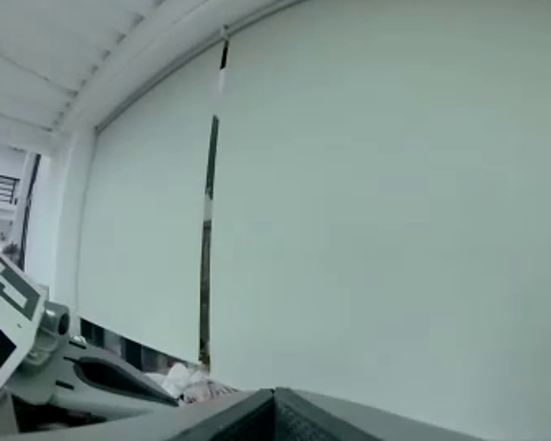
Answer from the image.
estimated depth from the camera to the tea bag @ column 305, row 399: not found
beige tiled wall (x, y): not in view
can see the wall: YES
